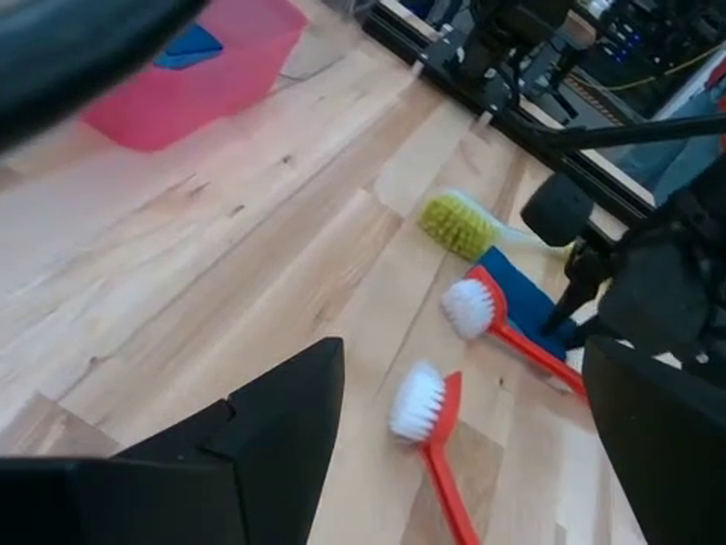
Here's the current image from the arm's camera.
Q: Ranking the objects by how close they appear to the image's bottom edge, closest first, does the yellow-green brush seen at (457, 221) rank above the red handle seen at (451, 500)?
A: no
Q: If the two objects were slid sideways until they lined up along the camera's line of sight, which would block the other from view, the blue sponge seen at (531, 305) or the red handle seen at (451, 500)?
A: the red handle
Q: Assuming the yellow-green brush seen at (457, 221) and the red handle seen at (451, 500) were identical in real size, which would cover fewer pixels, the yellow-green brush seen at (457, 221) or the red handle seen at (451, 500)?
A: the yellow-green brush
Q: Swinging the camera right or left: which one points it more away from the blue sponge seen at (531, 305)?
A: left
